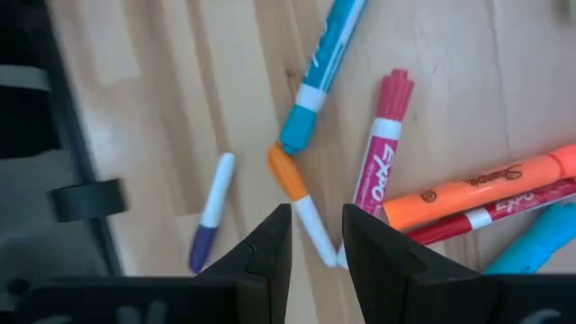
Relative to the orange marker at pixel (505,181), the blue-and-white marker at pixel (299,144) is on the left in the image.
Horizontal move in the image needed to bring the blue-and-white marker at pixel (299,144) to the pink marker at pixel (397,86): right.
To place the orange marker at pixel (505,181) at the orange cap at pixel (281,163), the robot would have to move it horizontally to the left in the image.
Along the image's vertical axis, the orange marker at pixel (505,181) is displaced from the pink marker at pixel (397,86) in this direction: down.
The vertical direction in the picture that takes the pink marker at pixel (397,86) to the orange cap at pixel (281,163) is down.
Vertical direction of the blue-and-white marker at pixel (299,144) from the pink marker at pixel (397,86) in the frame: down
